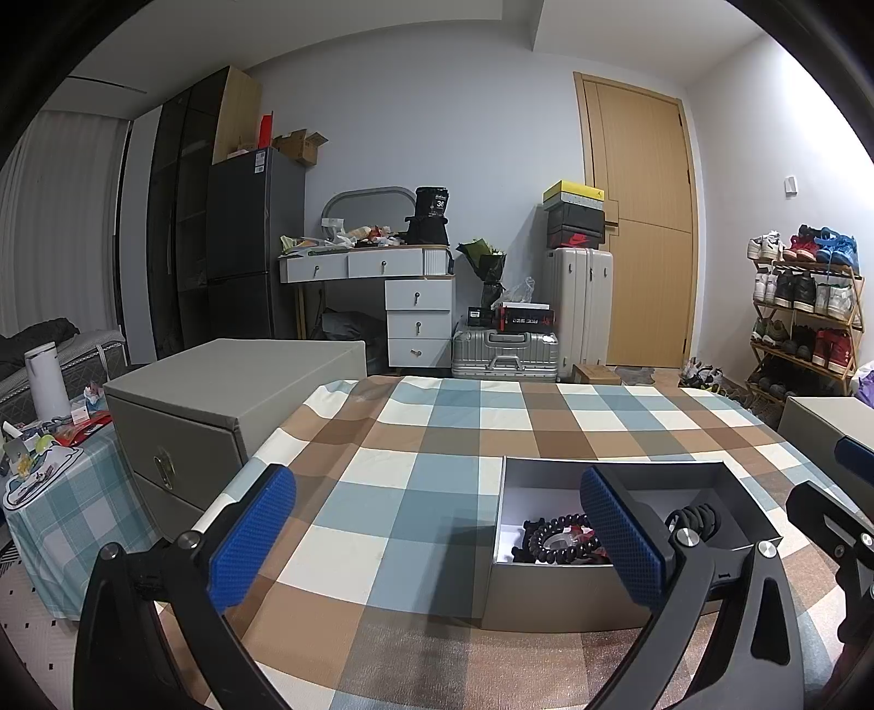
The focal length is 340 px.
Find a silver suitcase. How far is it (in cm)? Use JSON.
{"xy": [484, 353], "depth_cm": 145.8}
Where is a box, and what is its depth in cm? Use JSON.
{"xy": [299, 146], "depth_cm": 170.1}
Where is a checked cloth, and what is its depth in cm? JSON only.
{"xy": [362, 607], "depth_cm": 16.3}
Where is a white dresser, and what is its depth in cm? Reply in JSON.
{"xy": [420, 284], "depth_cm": 163.7}
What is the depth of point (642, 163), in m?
1.639
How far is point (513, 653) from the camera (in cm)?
13.1
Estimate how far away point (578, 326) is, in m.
1.558
